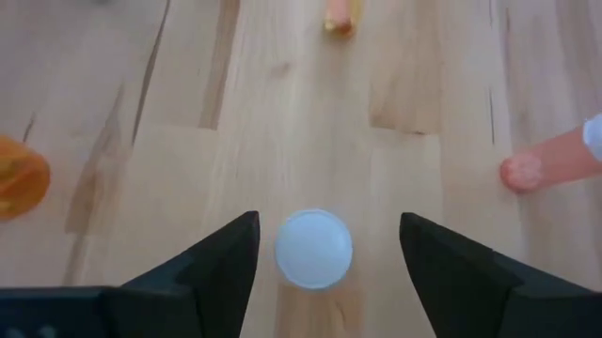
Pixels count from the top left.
[INFO] depth of the spot at pixel (232, 147): 170 millimeters
[INFO] the spot at pixel (100, 179) depth estimate: 159 millimeters
[INFO] the spot at pixel (194, 118) or the spot at pixel (423, 269) farther away: the spot at pixel (194, 118)
[INFO] Euclidean the spot at pixel (194, 118)–the spot at pixel (505, 88): 195 millimeters
[INFO] distance between the spot at pixel (232, 147) and the spot at pixel (167, 88): 53 millimeters
[INFO] Distance (the spot at pixel (423, 269), the spot at pixel (58, 150)): 186 millimeters
[INFO] closest to lens, the spot at pixel (505, 88) or the spot at pixel (58, 150): the spot at pixel (58, 150)
